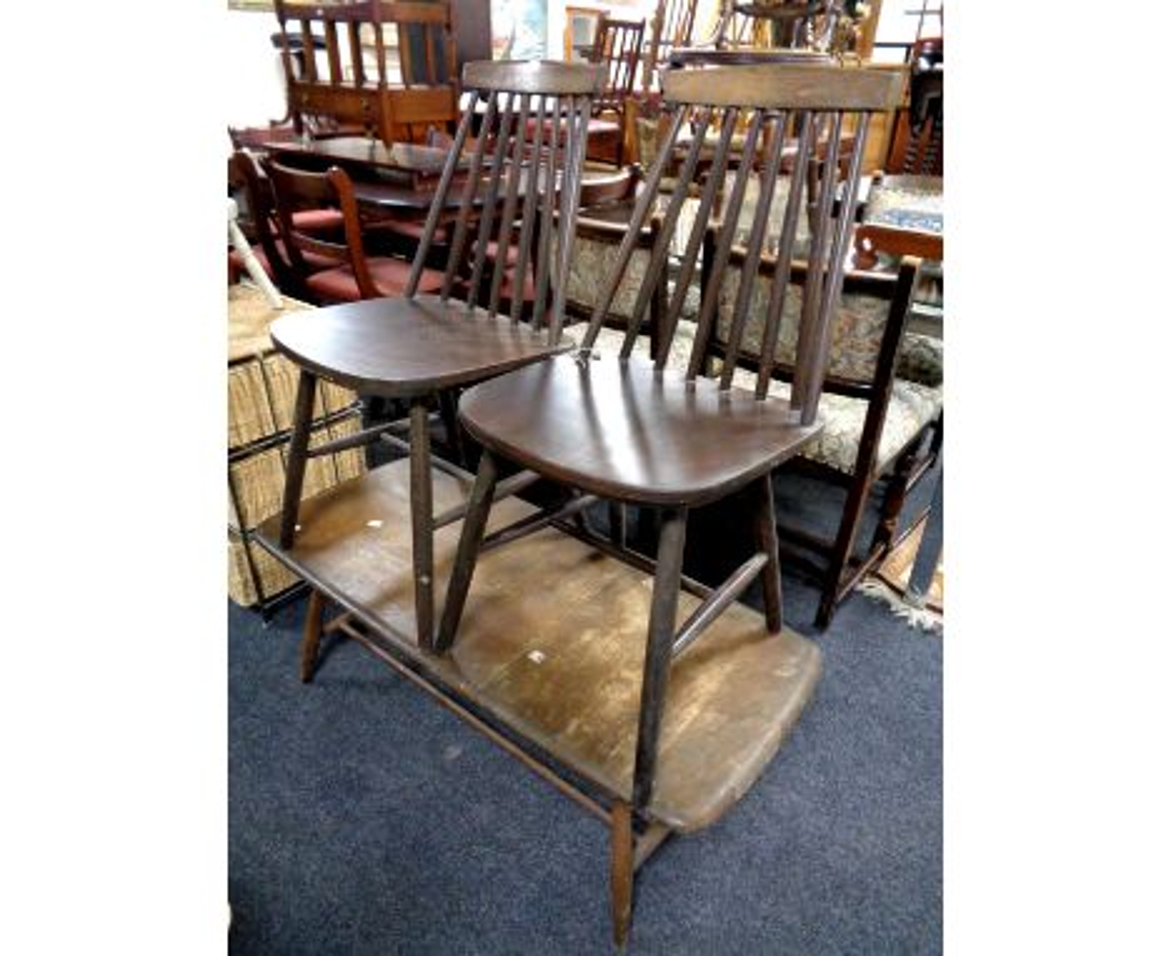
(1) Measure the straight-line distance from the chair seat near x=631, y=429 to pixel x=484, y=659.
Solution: 0.386 m
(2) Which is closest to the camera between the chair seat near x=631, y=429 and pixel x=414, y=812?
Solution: the chair seat near x=631, y=429
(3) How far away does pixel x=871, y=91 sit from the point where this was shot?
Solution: 0.925 m
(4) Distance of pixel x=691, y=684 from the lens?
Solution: 1.088 m
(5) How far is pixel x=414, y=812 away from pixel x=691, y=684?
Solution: 0.485 m
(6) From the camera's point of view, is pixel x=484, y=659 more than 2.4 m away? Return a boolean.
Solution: false
